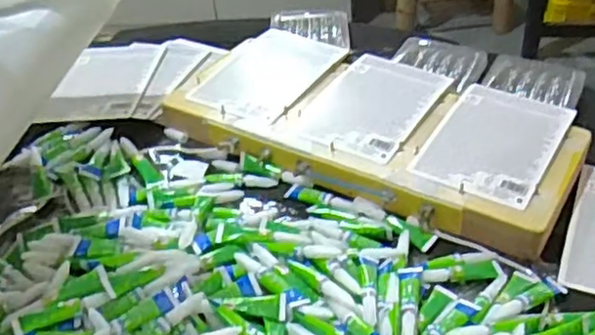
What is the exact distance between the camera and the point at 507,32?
2.44 metres

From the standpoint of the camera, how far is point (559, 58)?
2.59 metres

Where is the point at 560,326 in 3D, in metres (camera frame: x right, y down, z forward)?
(0.201, 0.122, 0.491)

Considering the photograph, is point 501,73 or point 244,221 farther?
point 501,73

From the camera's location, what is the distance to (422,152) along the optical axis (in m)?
0.63

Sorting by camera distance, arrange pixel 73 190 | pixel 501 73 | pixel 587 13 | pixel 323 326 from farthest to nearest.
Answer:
pixel 587 13 > pixel 501 73 > pixel 73 190 > pixel 323 326

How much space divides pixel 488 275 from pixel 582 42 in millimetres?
2312

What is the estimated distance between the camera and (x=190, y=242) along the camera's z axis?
1.913ft

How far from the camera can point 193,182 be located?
67.5 cm

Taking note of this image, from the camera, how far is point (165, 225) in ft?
2.02

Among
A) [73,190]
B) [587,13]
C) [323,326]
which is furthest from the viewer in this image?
[587,13]

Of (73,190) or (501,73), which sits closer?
(73,190)

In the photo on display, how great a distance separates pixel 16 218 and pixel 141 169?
0.403ft

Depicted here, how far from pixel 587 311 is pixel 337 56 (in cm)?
40.7

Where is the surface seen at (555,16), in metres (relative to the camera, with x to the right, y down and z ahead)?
(0.978, -0.575, 2.455)

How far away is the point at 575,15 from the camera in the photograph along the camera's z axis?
2.45 meters

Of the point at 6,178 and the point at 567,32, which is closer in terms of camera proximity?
the point at 6,178

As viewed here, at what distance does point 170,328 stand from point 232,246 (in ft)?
0.33

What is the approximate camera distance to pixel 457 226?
582 mm

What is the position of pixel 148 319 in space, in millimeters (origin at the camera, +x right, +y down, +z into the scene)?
(-108, 112, 495)

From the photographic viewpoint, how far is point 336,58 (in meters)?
0.78

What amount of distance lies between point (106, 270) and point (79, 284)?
23mm

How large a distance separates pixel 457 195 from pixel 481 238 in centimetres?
4.3
